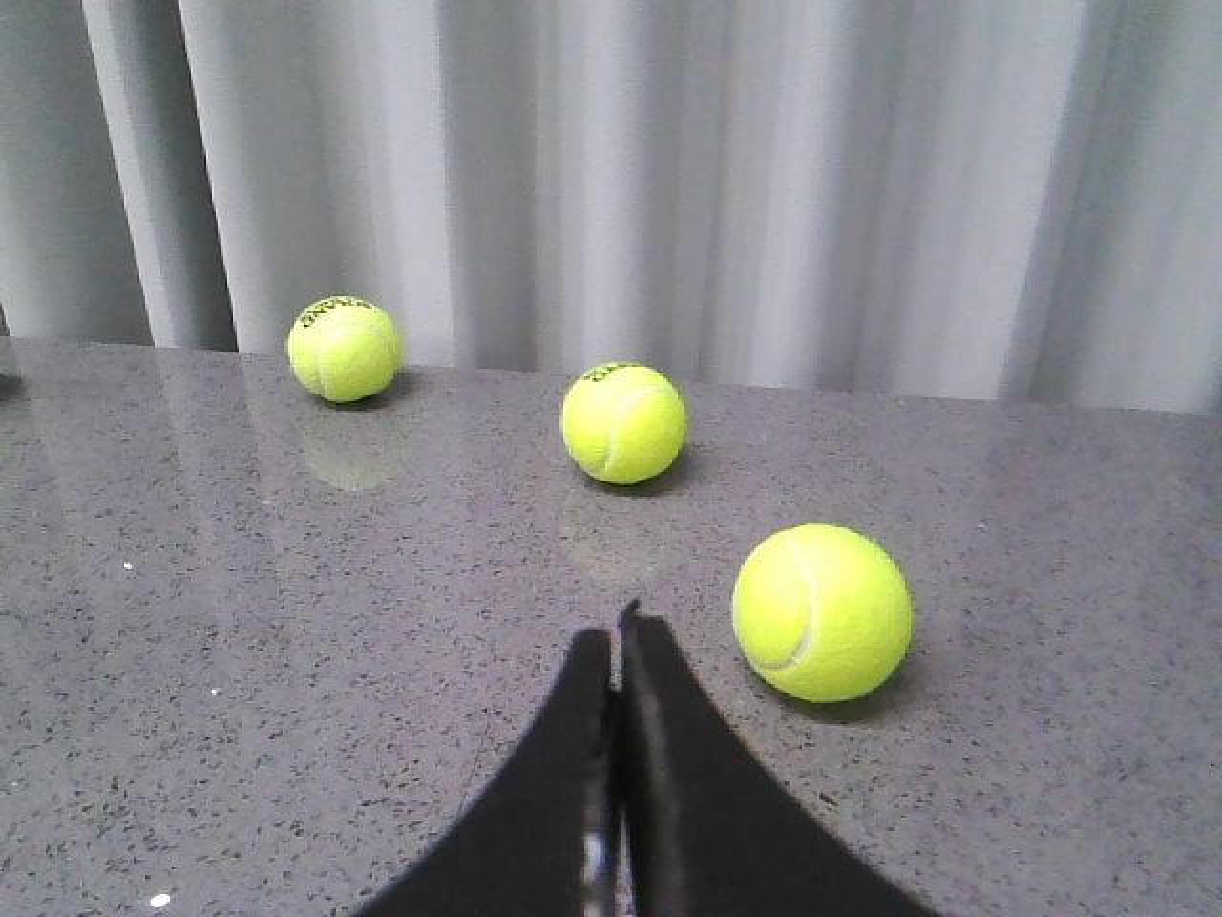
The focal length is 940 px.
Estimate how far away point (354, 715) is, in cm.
35.4
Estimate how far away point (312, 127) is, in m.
0.653
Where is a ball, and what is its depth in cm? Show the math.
Location: (821, 593)
Endpoints: (756, 547), (886, 677)
Apparent size = sqrt((886 - 756)^2 + (677 - 547)^2) = 184 px
Actual size: about 6.5 cm
Distance = focal length * actual size / apparent size = 940 * 6.5 / 184 = 33.2 cm
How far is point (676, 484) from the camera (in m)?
0.518
